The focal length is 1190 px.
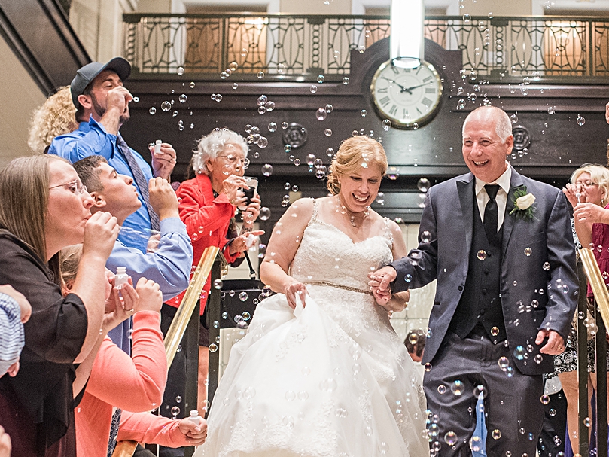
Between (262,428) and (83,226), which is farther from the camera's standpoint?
(262,428)

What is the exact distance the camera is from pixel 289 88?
1214 cm

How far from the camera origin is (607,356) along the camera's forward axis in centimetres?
595

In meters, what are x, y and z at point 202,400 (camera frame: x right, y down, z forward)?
(-0.51, 0.87, 6.01)

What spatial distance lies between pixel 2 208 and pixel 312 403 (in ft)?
5.87

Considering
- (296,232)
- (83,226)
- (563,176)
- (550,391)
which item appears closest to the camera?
(83,226)

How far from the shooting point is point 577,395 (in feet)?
24.5

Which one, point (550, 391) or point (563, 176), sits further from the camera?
point (563, 176)

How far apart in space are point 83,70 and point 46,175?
6.72ft

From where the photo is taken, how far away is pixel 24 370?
107 inches

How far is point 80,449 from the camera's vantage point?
3.34m

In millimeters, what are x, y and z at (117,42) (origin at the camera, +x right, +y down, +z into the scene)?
(-1912, -1899, 12657)

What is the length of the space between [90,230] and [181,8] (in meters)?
12.0

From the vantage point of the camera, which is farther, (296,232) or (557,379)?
(557,379)

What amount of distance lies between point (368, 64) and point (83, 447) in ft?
30.1

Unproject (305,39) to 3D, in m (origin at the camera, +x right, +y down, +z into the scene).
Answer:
(0.02, -2.17, 14.03)

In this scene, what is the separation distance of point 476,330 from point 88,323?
2320mm

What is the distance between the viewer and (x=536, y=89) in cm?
1214

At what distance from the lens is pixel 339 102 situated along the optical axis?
39.5 ft

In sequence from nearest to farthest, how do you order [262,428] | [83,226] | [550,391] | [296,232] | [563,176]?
[83,226]
[262,428]
[296,232]
[550,391]
[563,176]

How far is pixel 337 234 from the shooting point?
509cm

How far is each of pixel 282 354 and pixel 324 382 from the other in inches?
9.9

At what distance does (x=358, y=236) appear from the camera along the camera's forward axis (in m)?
5.10
